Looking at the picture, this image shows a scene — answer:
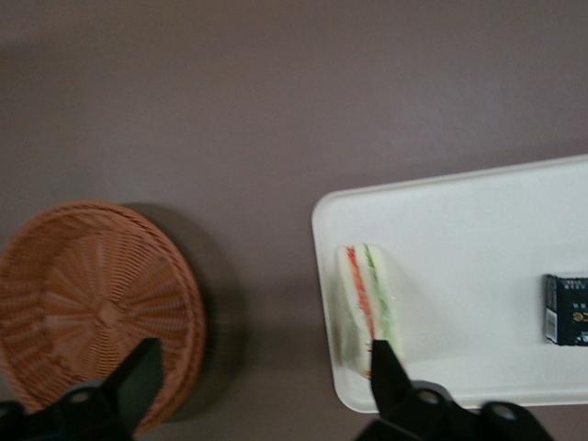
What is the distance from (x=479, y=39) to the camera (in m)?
0.385

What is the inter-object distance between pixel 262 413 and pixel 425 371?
21.1 centimetres

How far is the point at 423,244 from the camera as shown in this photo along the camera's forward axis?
0.406 metres

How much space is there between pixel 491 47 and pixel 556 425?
42.4 centimetres

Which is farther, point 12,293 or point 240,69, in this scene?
point 12,293

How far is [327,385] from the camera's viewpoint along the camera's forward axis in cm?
43.9

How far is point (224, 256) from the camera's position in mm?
449

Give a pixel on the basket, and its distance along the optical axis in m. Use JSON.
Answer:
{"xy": [92, 307], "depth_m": 0.470}

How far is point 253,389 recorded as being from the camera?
0.454m

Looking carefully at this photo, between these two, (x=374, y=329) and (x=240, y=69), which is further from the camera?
(x=240, y=69)

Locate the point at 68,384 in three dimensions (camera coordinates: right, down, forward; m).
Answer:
(-0.304, 0.212, 0.472)

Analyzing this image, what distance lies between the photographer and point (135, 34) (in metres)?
0.451

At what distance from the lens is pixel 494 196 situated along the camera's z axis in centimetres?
39.0

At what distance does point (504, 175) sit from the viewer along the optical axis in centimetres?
38.7

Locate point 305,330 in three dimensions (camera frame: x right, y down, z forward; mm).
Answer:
(11, 129, 438)

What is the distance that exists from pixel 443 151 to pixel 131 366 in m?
0.378

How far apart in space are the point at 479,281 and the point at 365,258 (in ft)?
0.422

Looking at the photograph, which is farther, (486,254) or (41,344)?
(41,344)
